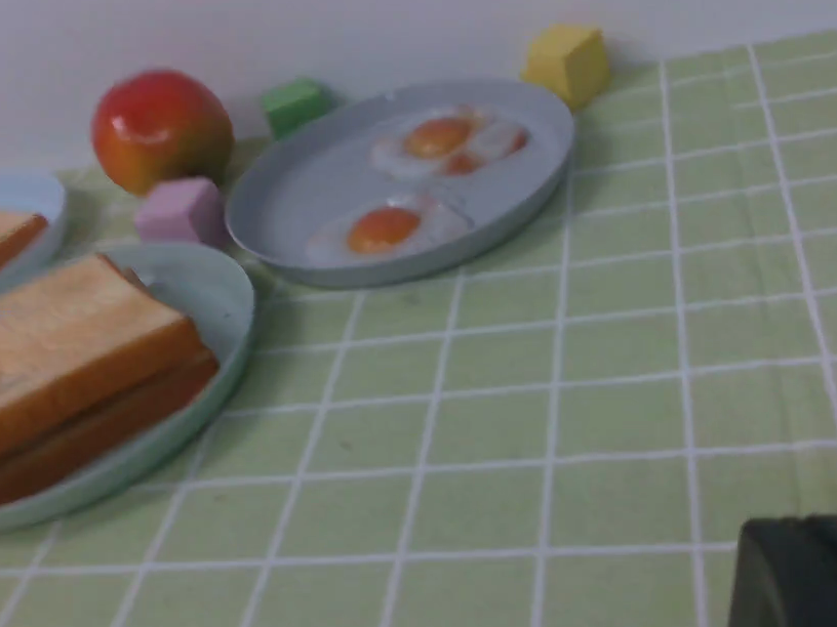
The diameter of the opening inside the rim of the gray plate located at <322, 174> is 17.7cm.
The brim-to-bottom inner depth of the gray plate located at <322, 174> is 1.6cm.
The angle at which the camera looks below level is 36°.
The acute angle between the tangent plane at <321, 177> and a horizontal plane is 3°.
